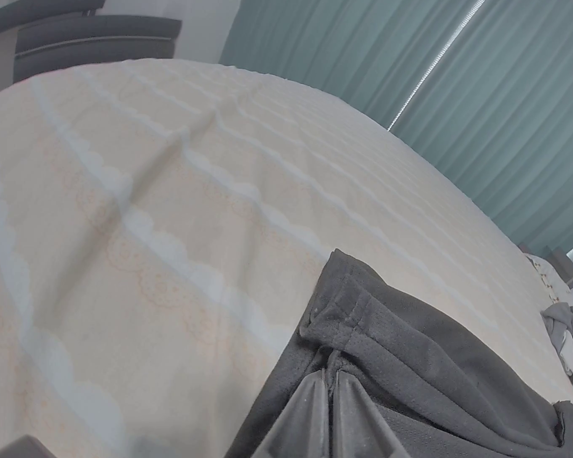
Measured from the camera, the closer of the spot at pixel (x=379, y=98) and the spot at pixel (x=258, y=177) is the spot at pixel (x=258, y=177).
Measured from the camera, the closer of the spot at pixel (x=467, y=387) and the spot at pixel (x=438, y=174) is the spot at pixel (x=467, y=387).
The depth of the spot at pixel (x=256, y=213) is 16 centimetres.
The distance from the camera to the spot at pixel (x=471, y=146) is 109 centimetres.
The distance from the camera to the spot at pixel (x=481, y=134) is 102 centimetres.
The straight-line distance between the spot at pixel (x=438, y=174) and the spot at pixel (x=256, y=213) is 99 centimetres.
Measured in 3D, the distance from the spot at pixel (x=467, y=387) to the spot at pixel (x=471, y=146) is 162 centimetres.
